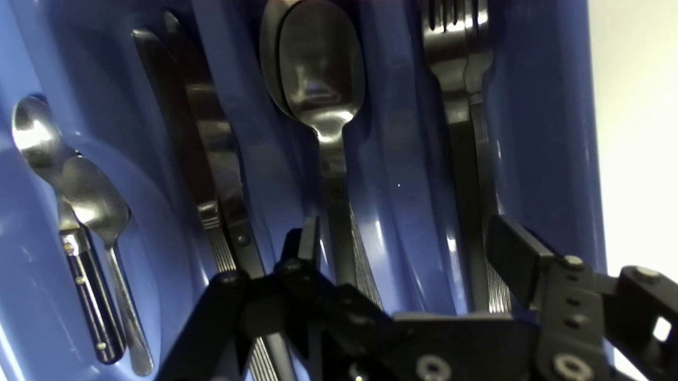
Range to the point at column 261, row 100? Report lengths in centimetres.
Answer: Maybe 16.7 cm.
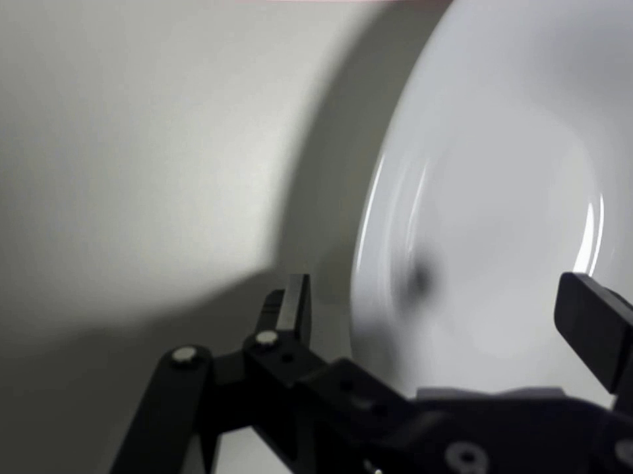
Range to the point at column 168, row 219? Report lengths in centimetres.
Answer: Maybe 14.9 cm.
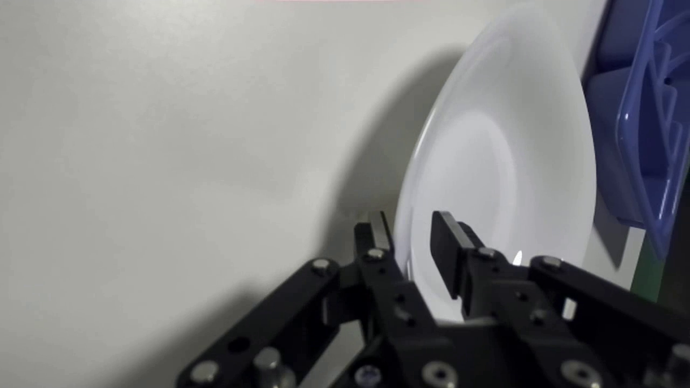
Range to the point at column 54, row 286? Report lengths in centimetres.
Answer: Maybe 10.4 cm.
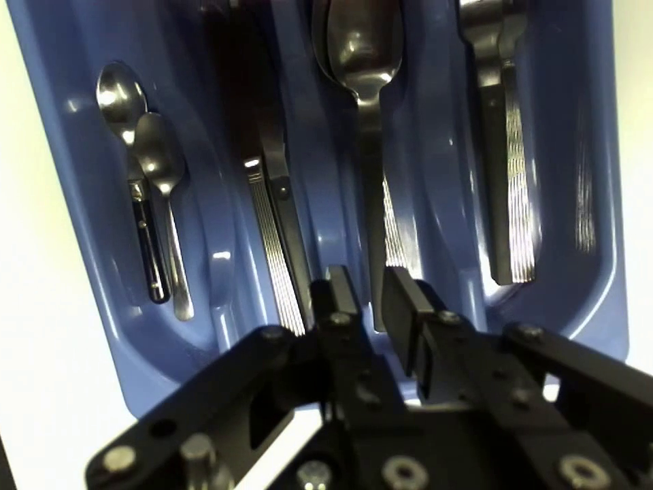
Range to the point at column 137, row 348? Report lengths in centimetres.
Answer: Maybe 26.1 cm.
